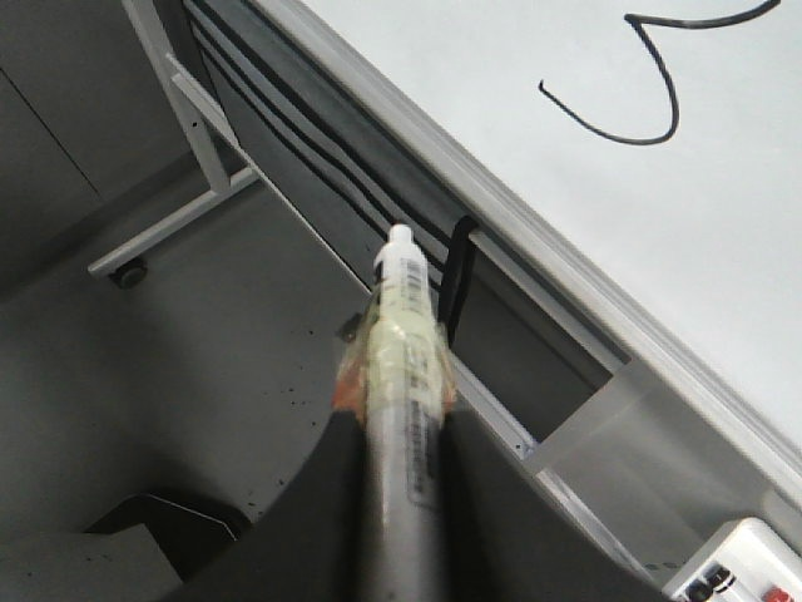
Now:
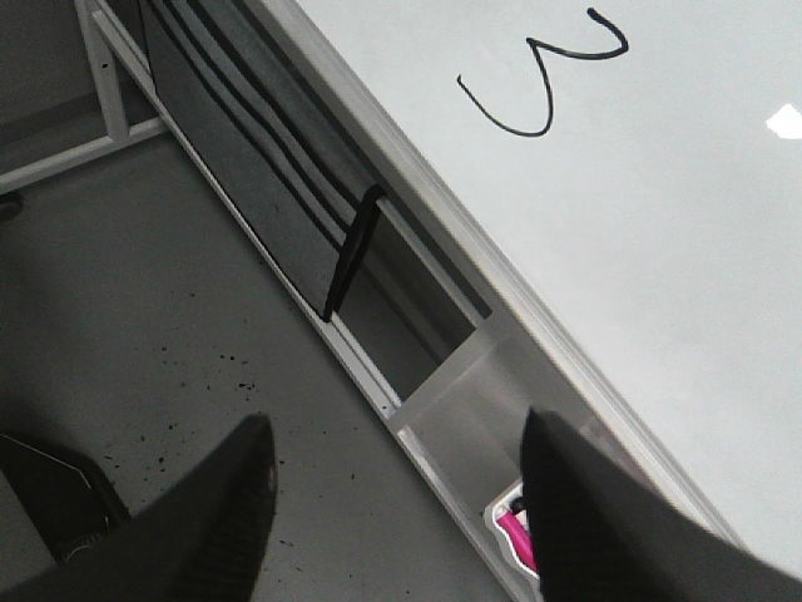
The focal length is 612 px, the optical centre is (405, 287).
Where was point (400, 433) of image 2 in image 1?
[540, 473]
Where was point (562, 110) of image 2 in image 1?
[690, 103]
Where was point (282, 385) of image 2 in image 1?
hidden
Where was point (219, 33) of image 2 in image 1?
[278, 77]
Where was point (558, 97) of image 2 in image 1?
[682, 85]
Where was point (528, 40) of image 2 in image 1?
[627, 18]
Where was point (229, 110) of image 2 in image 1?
[303, 155]
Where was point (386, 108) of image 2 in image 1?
[457, 137]
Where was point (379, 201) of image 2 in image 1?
[471, 235]
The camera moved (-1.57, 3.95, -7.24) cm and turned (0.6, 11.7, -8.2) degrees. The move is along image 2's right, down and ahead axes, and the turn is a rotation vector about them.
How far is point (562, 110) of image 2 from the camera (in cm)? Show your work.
In image 1: (690, 103)
Lens distortion: small
Corrected for the turn = (690, 103) rotated by (-0.6, -11.7, 8.2) degrees = (570, 154)
Parallax in y = 154 - 110 = 44 px
Pixels from centre = 154 - 287 = -133 px
Depth = (focal length * move down - pixels from centre * move ahead) / parallax = (612 * 3.95 - (-133) * (-7.24)) / 44 = (2417.4 - 962.92) / 44 = 1454.48 / 44 = 33.1 cm
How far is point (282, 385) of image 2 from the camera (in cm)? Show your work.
In image 1: hidden, so can't triangulate
Depth by eye ~ 111.6 cm
